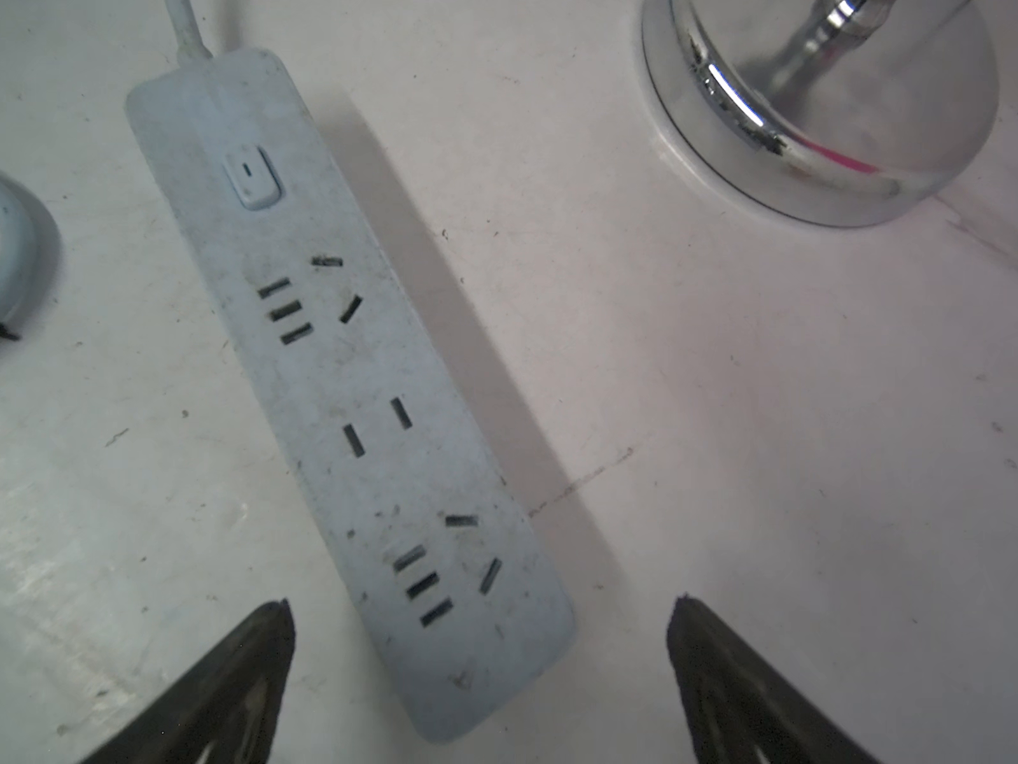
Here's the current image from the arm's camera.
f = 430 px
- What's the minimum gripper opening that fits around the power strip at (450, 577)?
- 0.041m
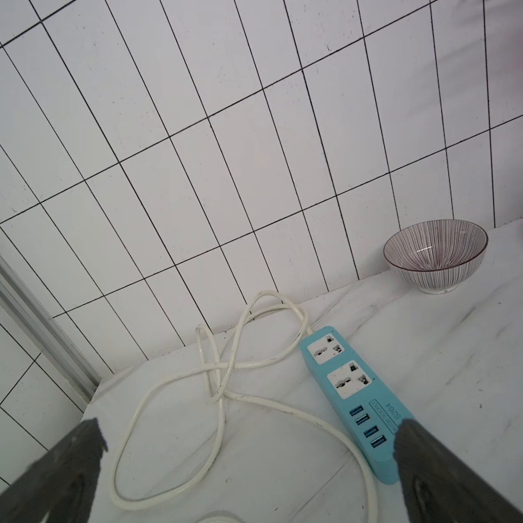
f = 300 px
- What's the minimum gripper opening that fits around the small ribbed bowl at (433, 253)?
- 0.111m
